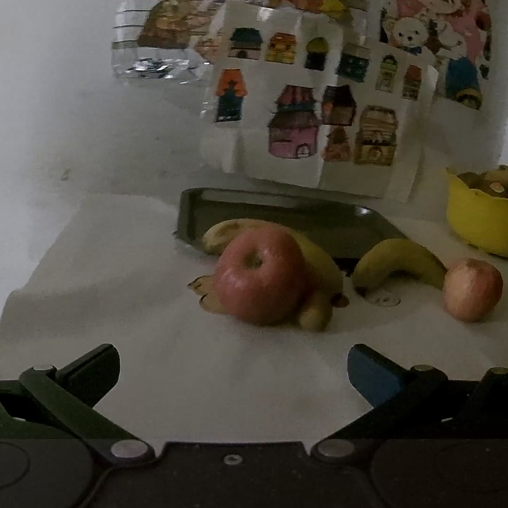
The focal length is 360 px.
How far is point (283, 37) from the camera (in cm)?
43.3
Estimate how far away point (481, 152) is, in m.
0.555
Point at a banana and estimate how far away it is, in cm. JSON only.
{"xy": [388, 257], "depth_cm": 33.4}
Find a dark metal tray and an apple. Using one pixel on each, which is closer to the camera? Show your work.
Dark metal tray: pixel (346, 229), depth ≈ 49.3 cm
Apple: pixel (262, 274), depth ≈ 23.4 cm
Compare the depths: 23.4 < 49.3
Closer: apple
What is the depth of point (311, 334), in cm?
26.2
